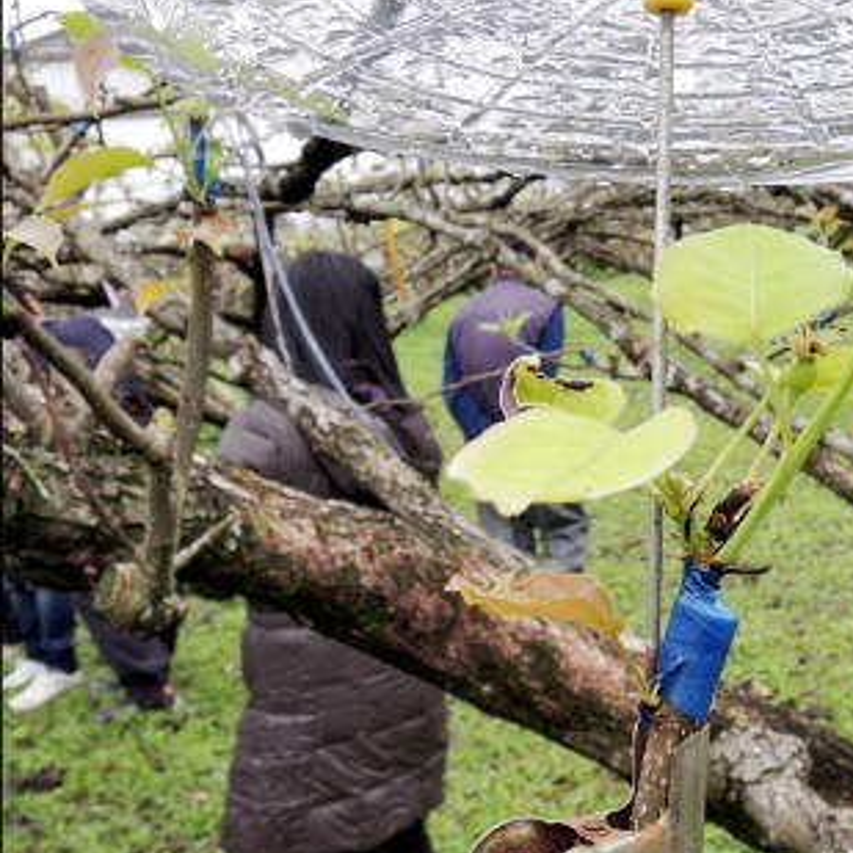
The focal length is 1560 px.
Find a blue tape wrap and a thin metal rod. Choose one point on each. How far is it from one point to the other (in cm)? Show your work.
Blue tape wrap: pixel (697, 644), depth: about 37.5 cm
Thin metal rod: pixel (658, 338), depth: about 38.5 cm
Gap across the image: about 7.5 cm
Depth gap = 38.5 - 37.5 = 1.0 cm
Straight-line distance = sqrt(gap across the image^2 + depth gap^2) = sqrt(7.5^2 + 1.0^2) = 7.6 cm
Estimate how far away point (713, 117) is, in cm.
48.5
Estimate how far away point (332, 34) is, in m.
0.45
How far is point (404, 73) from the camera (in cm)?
47.2
